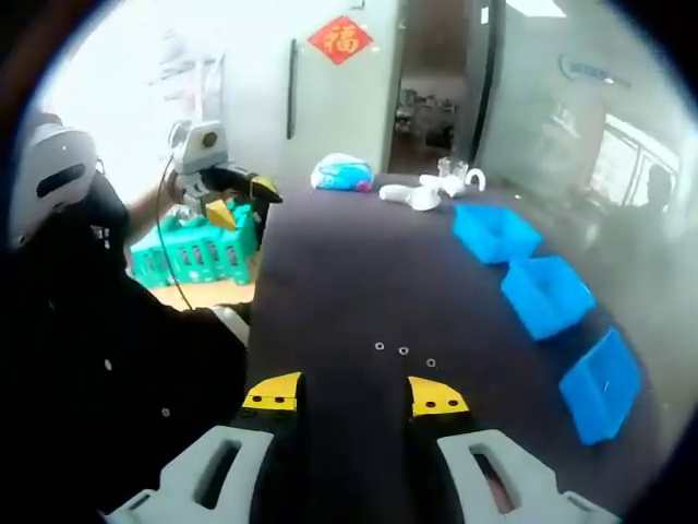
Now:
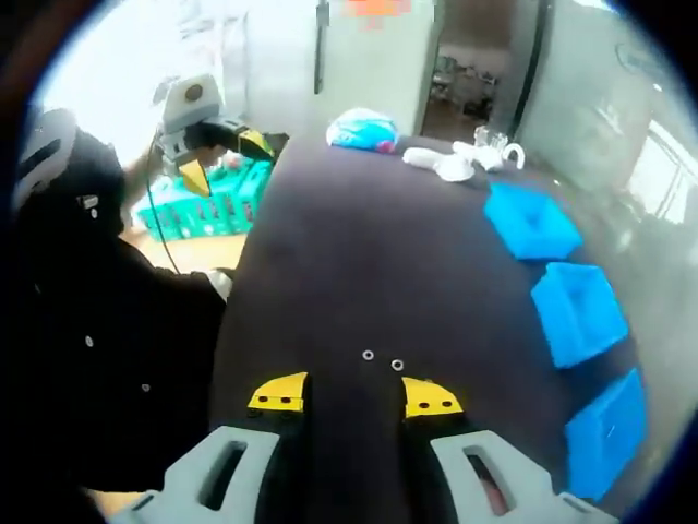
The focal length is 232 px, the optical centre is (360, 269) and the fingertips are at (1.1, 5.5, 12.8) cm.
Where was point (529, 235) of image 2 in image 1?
[493, 241]
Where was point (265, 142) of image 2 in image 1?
[274, 186]
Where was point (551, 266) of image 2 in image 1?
[514, 261]
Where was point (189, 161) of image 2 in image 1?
[213, 199]
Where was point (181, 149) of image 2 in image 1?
[201, 189]
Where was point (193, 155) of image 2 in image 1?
[215, 195]
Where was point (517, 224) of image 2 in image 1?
[482, 235]
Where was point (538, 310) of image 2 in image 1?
[509, 300]
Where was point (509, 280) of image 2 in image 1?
[481, 280]
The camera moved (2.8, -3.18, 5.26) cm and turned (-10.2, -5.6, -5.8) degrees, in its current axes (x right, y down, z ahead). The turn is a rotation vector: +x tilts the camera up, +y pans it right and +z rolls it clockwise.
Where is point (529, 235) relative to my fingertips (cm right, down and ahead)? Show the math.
In image 1: (493, 241)
Lens distortion: too large to triangulate
Depth ≈ 24.0 cm
Right of the camera ≈ 21.9 cm
Down from the camera ≈ -4.4 cm
From the fingertips = (right, down, depth) - fingertips = (21.9, -4.4, 24.0) - (1.1, 5.5, 12.8) = (20.8, -9.9, 11.2) cm
Is that point where the fingertips would close? no
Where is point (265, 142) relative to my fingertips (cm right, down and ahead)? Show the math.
In image 1: (274, 186)
Lens distortion: too large to triangulate
Depth ≈ 20.0 cm
Right of the camera ≈ -9.9 cm
Down from the camera ≈ -13.2 cm
From the fingertips = (right, down, depth) - fingertips = (-9.9, -13.2, 20.0) - (1.1, 5.5, 12.8) = (-11.0, -18.7, 7.2) cm
Is that point where the fingertips would close? no
